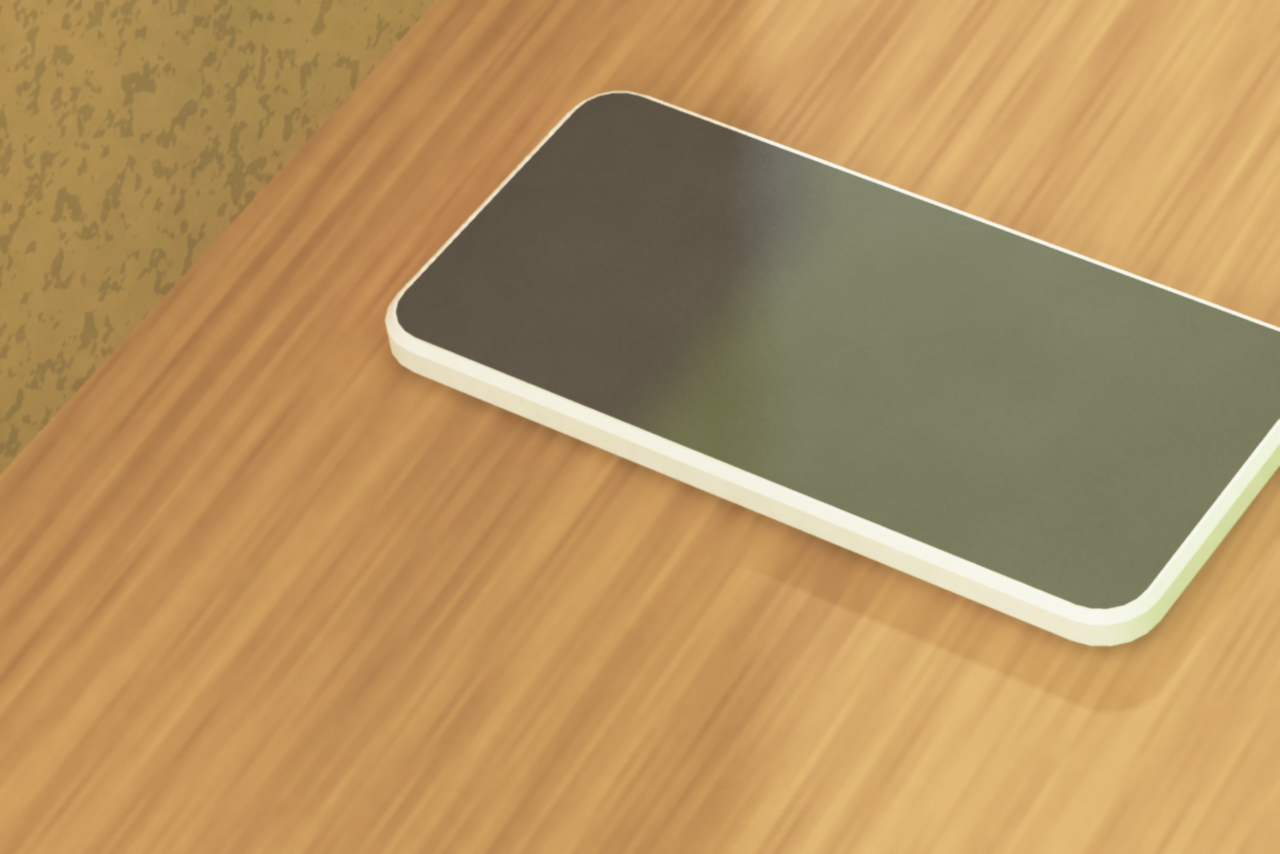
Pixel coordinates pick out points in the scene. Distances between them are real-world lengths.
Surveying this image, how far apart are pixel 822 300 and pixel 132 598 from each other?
128 mm

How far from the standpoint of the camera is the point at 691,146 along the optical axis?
2.990 ft

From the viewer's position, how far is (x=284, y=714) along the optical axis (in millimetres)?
838

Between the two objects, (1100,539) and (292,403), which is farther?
(292,403)

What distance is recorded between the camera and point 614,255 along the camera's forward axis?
894 millimetres

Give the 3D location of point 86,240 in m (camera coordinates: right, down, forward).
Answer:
(-0.095, -0.032, 0.884)

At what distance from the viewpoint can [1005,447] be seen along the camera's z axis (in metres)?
0.851

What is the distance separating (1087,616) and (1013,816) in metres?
0.038

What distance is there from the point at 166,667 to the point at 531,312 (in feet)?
0.303

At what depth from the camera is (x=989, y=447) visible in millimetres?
851

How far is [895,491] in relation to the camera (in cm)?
84.6

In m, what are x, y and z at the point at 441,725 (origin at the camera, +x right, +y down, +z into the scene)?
(-0.032, 0.048, 0.832)

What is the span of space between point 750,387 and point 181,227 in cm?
11.2

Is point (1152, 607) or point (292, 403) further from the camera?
point (292, 403)

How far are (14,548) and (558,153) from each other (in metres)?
0.123

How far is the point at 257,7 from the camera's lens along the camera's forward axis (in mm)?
908

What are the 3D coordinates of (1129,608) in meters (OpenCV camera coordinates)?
(0.078, 0.029, 0.823)

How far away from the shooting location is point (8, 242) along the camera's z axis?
0.864m

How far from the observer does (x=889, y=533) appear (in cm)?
84.0

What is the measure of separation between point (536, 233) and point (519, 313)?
0.020 m
